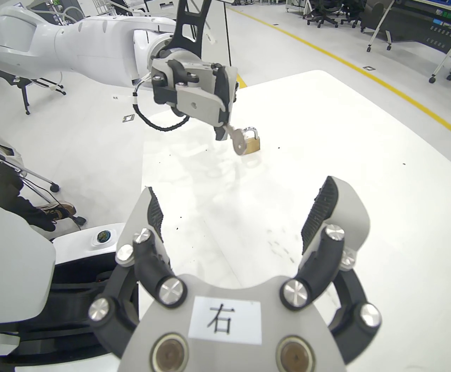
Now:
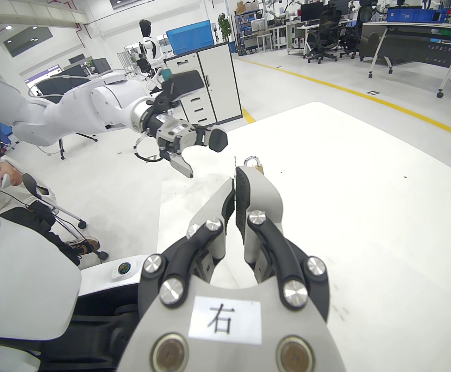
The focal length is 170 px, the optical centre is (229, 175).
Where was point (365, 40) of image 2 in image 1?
[369, 9]
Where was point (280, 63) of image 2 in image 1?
[277, 21]
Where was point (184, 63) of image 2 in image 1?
[169, 6]
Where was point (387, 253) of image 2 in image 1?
[380, 242]
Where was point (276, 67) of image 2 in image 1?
[273, 25]
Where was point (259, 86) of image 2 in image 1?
[253, 44]
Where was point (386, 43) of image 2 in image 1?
[390, 16]
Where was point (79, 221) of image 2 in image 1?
[51, 184]
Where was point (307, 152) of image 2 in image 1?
[307, 127]
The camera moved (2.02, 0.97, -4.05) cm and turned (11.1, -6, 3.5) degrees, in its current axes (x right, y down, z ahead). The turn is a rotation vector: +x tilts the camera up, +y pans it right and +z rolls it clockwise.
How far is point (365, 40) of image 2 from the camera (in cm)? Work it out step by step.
Same point in image 1: (369, 9)
Lens distortion: too large to triangulate
Depth by eye ≈ 293.2 cm
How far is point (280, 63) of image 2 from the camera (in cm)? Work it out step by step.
Same point in image 1: (277, 21)
Lens distortion: too large to triangulate
Depth by eye ≈ 455.4 cm
